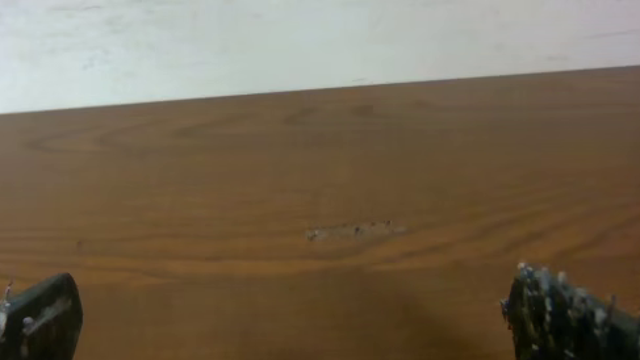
the point at (418, 83) depth (from camera): 0.584 metres
the point at (226, 246) range from camera: 0.346 metres
the point at (41, 179) camera distance: 0.437 metres
the point at (450, 281) depth estimate: 0.310 metres
